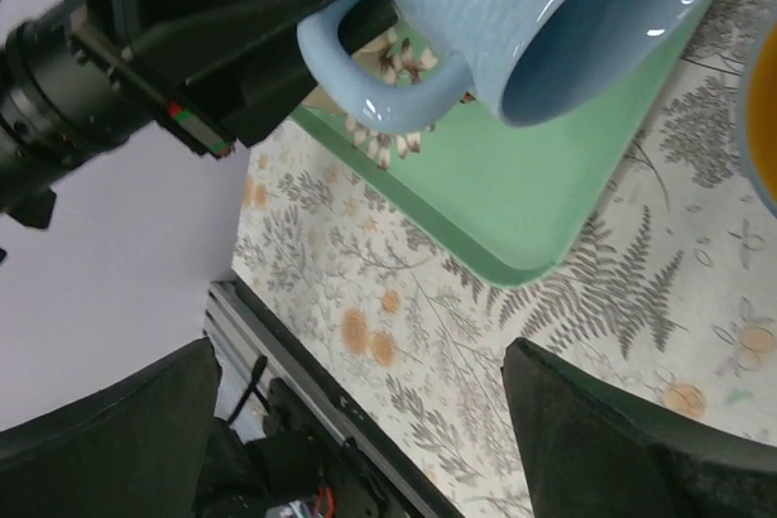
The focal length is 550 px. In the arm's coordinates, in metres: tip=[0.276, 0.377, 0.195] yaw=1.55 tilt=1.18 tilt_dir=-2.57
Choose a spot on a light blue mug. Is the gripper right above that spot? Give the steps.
Light blue mug: pixel (537, 72)
Where the gripper would land: (680, 318)
Gap right in the image ≈ -0.002 m
Gap up in the image ≈ 0.094 m
Image right, in the arm's axes = (cos(yaw), sin(yaw)) = (cos(1.55), sin(1.55)) = (0.021, 1.000)
Image up, in the arm's axes = (-sin(yaw), cos(yaw)) = (-1.000, 0.021)
Move = gap right × image right + gap up × image up = -0.002 × (0.021, 1.000) + 0.094 × (-1.000, 0.021) = (-0.094, 0.000) m
Target = tip + move = (0.276, 0.377) + (-0.094, 0.000) = (0.182, 0.377) m
Length of the move = √((-0.094)² + 0.000²) = 0.094 m
Lined up (within 0.02 m)? 0.094 ≥ 0.02, so no
